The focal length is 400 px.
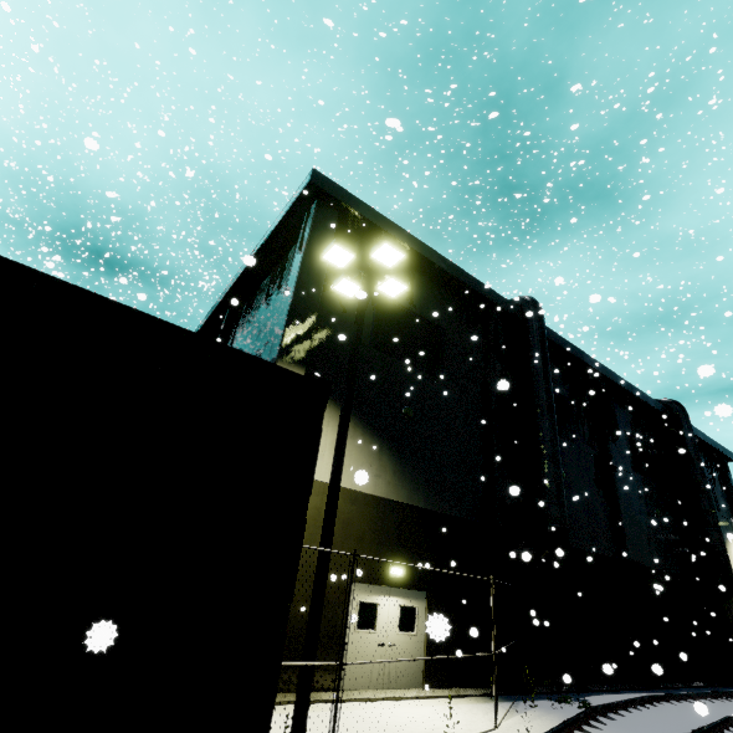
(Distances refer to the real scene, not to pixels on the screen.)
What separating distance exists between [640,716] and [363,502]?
32.6 ft

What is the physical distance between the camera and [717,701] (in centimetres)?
1693

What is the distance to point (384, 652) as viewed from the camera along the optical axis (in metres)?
11.7

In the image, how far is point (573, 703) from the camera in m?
12.4

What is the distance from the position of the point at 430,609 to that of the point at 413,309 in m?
11.0

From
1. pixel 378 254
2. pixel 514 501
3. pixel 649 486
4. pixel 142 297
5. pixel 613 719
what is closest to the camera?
pixel 142 297

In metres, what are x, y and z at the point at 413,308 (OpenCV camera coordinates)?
(1.98, -2.56, 17.07)

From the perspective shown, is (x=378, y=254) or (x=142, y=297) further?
(x=378, y=254)

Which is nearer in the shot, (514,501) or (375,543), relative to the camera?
(375,543)

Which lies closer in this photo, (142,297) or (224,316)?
(142,297)

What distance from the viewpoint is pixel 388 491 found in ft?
43.9

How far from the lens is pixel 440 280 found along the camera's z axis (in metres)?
18.3

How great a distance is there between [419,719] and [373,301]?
41.0ft

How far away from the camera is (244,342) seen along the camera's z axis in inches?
726

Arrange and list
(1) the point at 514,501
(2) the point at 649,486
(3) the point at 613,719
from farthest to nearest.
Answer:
(2) the point at 649,486 > (1) the point at 514,501 > (3) the point at 613,719

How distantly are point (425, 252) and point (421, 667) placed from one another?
14.9 m

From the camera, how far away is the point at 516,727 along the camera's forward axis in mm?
9578

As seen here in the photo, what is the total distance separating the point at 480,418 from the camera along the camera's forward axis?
1751cm

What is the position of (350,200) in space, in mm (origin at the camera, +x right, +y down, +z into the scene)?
(-627, -6522, 15262)

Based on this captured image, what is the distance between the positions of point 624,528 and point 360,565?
53.3ft

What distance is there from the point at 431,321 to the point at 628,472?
1663cm

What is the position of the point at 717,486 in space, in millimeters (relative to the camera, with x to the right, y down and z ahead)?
(28214, 9501, 33029)

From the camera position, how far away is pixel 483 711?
36.5 ft
